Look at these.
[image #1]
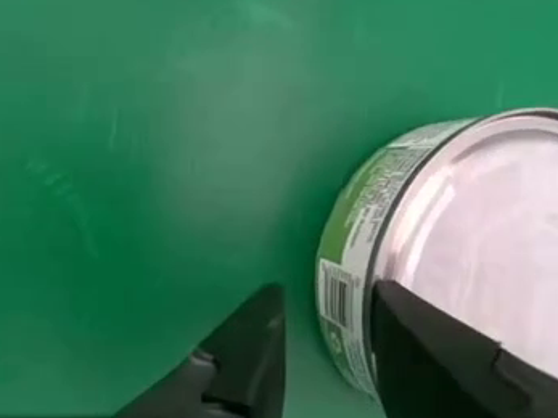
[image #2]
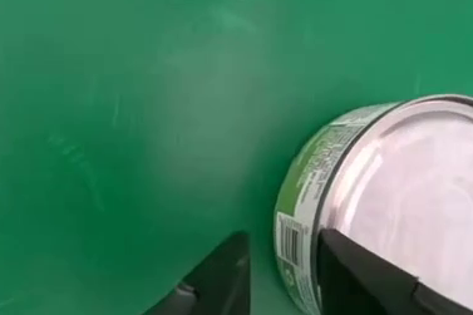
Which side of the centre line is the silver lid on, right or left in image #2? Right
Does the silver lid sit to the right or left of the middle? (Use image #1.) Right
